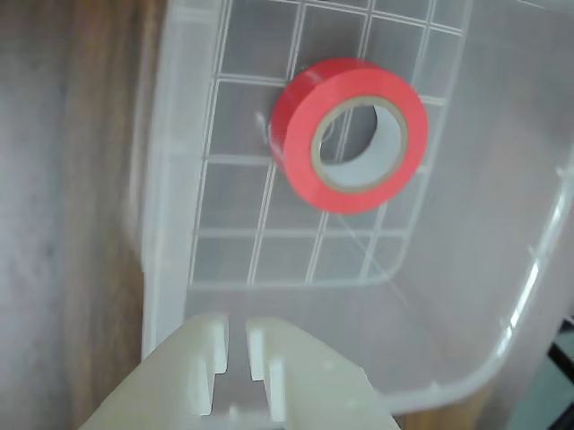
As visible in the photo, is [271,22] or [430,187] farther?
[430,187]

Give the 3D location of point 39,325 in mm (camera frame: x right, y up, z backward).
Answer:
(-148, -76, -208)

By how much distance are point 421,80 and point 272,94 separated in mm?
93

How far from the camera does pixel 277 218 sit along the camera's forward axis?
0.228 metres

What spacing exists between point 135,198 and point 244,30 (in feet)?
0.324

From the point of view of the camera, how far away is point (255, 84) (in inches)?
7.46

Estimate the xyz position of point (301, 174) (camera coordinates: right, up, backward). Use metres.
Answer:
(0.011, 0.013, -0.188)

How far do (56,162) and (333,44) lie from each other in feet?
0.489

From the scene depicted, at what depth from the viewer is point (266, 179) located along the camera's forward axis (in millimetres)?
215

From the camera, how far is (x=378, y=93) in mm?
175

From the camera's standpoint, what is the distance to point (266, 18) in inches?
6.92

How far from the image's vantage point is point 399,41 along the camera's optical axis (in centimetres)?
20.2

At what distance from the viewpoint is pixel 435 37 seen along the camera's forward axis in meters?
0.209

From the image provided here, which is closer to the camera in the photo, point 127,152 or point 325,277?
point 127,152

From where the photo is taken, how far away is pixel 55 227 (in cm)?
18.8

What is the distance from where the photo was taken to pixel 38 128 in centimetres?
16.5

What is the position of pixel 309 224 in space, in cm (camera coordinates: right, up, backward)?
(1.8, -1.2, -23.6)

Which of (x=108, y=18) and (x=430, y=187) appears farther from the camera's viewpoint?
(x=430, y=187)

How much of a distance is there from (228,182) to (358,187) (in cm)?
6.6

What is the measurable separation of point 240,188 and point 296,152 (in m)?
0.045

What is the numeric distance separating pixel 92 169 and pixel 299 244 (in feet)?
0.408
